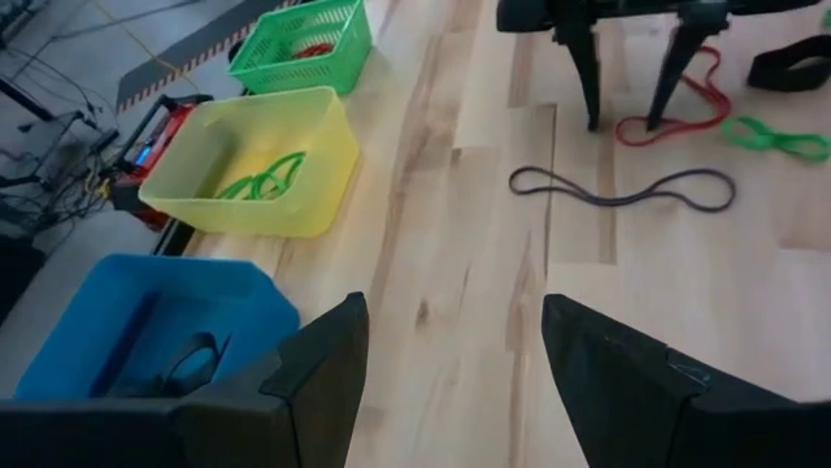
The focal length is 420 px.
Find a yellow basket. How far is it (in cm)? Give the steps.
Location: (240, 131)
Edges: (159, 161), (355, 161)
Size in the image = 355 - 159 = 196 px
Physical size ~ 19.4 cm
Depth = focal length * physical size / size in the image = 420 * 19.4 / 196 = 41.6 cm
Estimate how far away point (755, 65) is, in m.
0.292
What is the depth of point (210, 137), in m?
0.453
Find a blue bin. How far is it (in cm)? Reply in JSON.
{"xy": [217, 298], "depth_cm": 37.1}
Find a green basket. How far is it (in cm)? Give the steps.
Location: (327, 21)
Edges: (242, 47), (370, 47)
Size in the image = 370 - 242 = 128 px
Physical size ~ 15.6 cm
Depth = focal length * physical size / size in the image = 420 * 15.6 / 128 = 51.2 cm
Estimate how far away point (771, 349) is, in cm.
22.0
